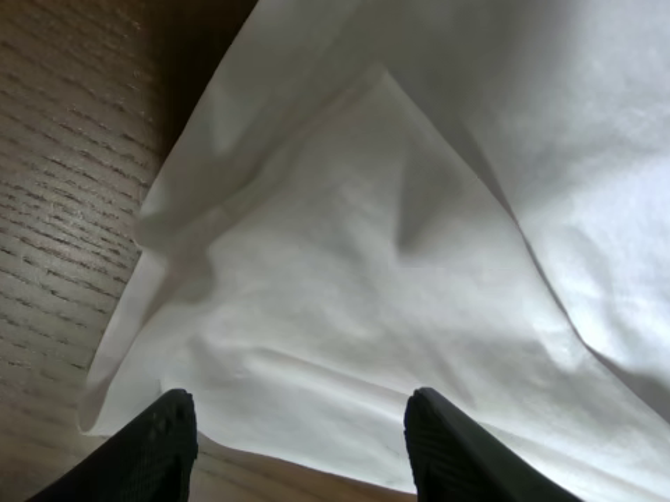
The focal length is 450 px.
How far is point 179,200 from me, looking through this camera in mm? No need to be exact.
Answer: ~117 millimetres
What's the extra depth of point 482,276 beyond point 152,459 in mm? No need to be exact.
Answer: ~82 millimetres
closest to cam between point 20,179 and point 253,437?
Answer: point 20,179
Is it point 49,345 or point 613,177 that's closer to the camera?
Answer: point 49,345
